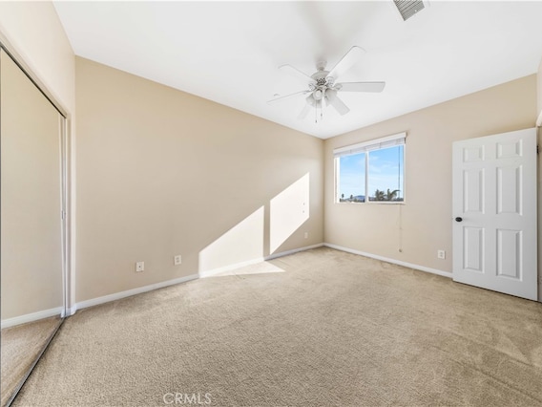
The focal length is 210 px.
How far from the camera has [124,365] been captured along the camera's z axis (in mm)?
1577

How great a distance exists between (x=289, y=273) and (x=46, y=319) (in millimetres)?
2619

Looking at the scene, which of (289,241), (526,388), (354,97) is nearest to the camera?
(526,388)

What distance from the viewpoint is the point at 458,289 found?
259cm

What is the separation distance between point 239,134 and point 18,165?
8.49ft

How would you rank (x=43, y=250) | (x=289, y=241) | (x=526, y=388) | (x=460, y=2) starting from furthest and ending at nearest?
(x=289, y=241)
(x=43, y=250)
(x=460, y=2)
(x=526, y=388)

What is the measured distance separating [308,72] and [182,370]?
9.99 ft

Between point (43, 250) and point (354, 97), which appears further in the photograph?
point (354, 97)

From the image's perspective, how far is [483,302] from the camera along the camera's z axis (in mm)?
2268

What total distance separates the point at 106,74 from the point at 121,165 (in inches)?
40.7

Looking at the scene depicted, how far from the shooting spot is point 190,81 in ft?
9.10

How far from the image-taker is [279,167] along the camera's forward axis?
13.8ft

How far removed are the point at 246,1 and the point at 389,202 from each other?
3.57 metres

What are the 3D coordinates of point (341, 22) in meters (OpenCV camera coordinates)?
(0.60, -1.52, 1.76)

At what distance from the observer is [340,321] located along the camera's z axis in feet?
6.64

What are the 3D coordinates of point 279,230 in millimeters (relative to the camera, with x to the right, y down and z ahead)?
(180, 543, 4251)

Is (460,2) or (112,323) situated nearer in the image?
(460,2)

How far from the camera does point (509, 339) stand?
166 centimetres

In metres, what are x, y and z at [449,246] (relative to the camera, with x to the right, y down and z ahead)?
(2.66, 0.64, 3.01)

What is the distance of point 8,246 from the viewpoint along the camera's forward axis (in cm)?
134

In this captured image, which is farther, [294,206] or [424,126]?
[294,206]

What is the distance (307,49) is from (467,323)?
3040 mm

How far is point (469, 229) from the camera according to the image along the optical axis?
273 centimetres
